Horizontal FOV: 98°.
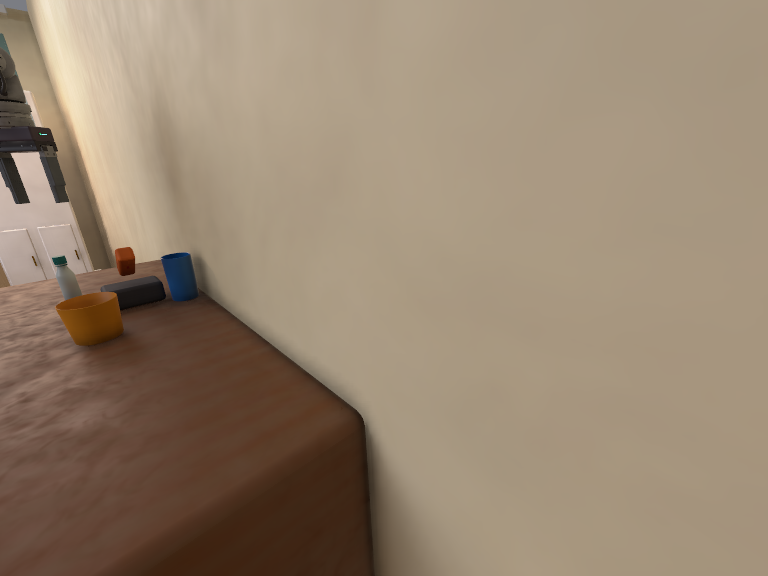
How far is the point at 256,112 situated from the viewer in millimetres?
477

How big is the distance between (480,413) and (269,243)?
421 millimetres

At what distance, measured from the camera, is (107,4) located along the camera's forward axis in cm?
93.4

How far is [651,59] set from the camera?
16.9 centimetres

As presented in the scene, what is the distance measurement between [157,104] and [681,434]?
1112 millimetres

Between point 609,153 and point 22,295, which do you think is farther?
point 22,295

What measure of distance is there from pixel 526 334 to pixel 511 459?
126 millimetres

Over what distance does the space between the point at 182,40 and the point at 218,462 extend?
70.9 cm

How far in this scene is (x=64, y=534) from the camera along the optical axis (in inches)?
13.06

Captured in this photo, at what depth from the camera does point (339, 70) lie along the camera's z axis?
333 mm

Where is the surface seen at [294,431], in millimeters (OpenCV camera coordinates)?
(-120, 193, 451)

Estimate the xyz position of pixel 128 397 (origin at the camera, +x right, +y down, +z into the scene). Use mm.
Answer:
(-404, 173, 531)

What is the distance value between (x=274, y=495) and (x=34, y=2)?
13.135 ft

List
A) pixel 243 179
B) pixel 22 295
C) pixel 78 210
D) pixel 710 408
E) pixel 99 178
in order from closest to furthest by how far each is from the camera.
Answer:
pixel 710 408 → pixel 243 179 → pixel 22 295 → pixel 99 178 → pixel 78 210

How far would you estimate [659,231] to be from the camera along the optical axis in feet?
0.604

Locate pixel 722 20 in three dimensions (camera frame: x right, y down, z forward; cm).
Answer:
(15.0, -11.9, 14.9)

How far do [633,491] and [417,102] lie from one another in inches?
12.97

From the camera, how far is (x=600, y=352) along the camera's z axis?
0.731 ft

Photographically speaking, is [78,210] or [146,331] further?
[78,210]

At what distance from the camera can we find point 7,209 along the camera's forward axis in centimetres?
272.9

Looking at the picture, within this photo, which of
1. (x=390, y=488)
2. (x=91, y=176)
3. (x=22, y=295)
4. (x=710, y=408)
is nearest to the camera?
(x=710, y=408)

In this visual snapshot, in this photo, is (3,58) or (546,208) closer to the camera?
(546,208)

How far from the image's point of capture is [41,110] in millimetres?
3441
